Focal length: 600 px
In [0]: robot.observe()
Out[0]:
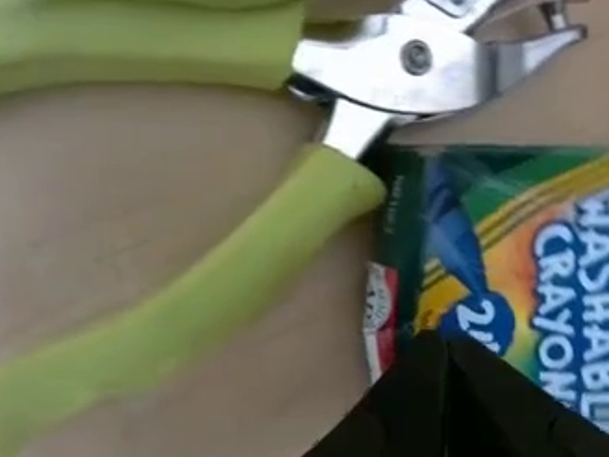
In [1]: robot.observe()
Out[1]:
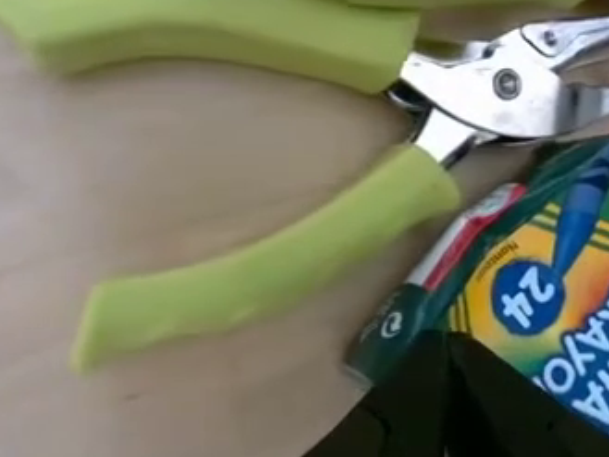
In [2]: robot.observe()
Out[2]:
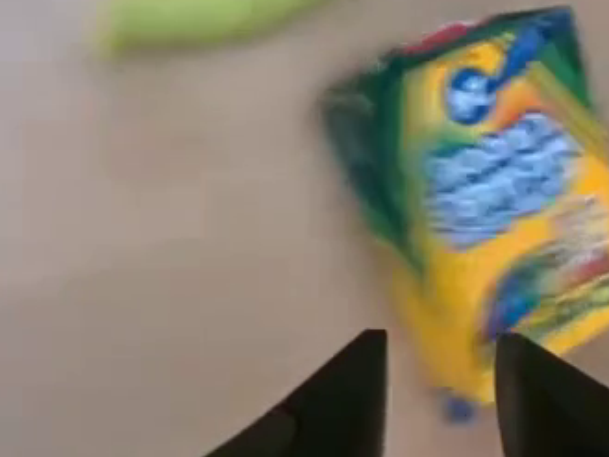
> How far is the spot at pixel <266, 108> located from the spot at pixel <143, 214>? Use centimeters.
About 4.1 cm.
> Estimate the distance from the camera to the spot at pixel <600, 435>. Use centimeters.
About 6.2 cm.
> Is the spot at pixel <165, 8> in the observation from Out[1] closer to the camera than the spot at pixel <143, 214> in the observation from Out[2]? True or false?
True.
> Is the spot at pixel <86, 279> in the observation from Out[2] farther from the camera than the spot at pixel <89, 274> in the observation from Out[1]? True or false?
True.
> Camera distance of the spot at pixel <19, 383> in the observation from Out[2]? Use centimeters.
About 15.3 cm.
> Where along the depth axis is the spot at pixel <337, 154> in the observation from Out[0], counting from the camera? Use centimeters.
About 11.0 cm.
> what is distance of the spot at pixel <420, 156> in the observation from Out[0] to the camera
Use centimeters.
About 11.0 cm.
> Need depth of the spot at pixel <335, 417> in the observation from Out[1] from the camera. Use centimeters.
About 12.3 cm.
